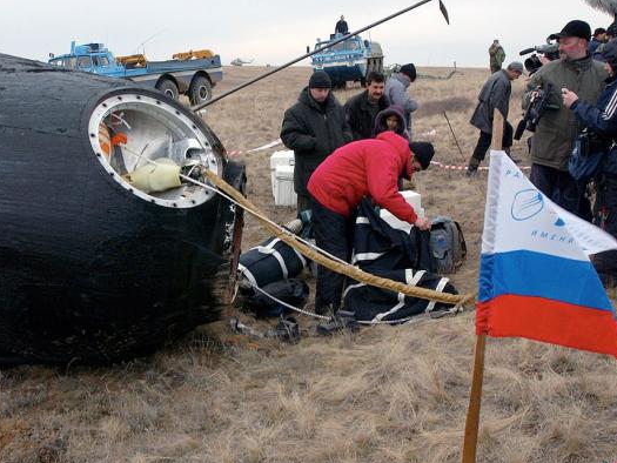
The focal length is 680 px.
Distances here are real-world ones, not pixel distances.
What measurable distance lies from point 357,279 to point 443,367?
744 millimetres

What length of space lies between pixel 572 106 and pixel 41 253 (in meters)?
3.34

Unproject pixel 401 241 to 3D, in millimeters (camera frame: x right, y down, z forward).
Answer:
(634, 68, 4707)

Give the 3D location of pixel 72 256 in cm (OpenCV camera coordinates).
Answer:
(-117, 13, 333)

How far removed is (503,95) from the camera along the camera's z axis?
7978 mm

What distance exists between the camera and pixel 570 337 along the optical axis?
2259 mm

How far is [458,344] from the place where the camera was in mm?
3924

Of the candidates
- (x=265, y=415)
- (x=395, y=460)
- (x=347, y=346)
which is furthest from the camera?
(x=347, y=346)

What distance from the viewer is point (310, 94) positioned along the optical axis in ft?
18.3

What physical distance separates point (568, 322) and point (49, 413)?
111 inches

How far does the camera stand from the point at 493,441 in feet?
9.71

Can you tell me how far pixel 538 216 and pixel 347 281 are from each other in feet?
8.84

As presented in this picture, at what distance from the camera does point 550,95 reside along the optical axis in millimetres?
4833

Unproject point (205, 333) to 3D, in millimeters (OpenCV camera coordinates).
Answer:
(-686, 673, 4498)

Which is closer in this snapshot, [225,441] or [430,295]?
[225,441]

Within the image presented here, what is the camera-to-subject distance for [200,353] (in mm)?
4277

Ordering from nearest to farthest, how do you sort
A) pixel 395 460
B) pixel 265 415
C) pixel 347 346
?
pixel 395 460 < pixel 265 415 < pixel 347 346

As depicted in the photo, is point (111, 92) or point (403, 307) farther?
point (403, 307)

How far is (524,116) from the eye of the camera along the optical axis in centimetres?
505

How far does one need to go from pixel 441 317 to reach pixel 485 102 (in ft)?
15.1

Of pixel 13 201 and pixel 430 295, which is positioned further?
pixel 430 295

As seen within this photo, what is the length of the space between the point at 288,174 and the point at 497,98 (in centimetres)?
262

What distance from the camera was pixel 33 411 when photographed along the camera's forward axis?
379cm
